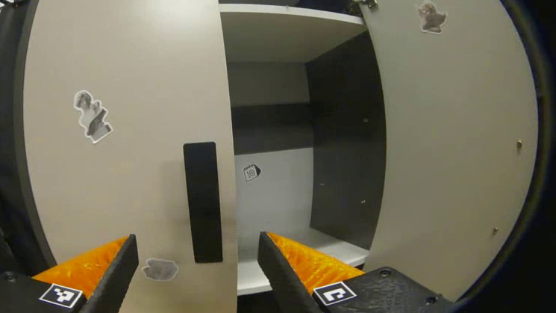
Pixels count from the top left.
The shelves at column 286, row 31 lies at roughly 12.8 inches from the camera.
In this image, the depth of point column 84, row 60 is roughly 6.5 inches.
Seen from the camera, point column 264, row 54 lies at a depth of 17.3 inches.
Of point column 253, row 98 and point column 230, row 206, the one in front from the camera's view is point column 230, row 206.
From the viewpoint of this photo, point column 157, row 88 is 8.0 inches away.
